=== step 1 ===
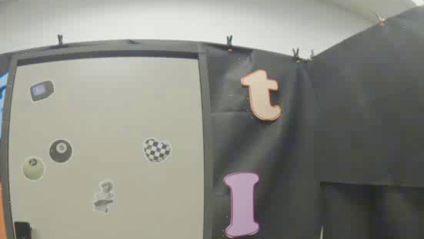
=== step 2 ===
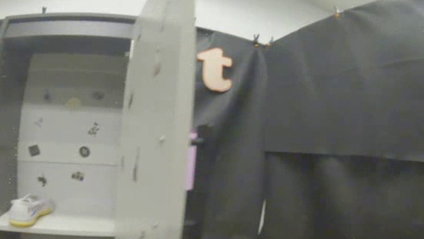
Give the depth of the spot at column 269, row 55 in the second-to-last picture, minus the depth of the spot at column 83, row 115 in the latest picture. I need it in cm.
91.5
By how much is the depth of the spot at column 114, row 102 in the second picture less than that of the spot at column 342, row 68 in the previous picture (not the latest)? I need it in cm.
76.1
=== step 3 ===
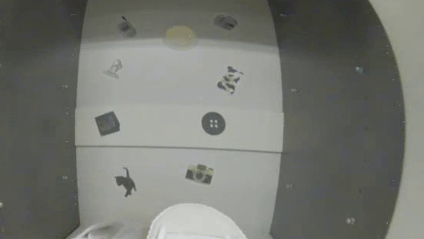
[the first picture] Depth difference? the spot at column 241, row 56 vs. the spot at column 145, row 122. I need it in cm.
73.9
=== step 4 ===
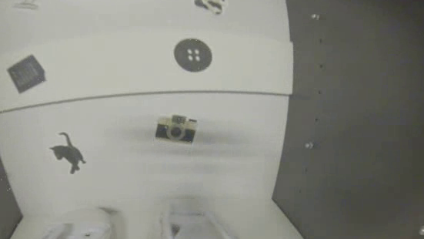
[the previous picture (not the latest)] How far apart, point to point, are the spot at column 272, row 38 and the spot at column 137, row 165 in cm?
26.6
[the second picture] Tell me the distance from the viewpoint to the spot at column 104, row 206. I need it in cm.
27.4
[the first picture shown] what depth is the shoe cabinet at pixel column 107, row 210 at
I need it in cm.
36.3
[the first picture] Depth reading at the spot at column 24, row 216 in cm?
31.0
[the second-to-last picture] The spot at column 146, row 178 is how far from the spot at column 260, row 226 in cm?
16.6
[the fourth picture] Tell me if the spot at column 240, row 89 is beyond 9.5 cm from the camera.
Yep.
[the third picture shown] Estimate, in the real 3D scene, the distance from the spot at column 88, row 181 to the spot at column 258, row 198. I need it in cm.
21.6
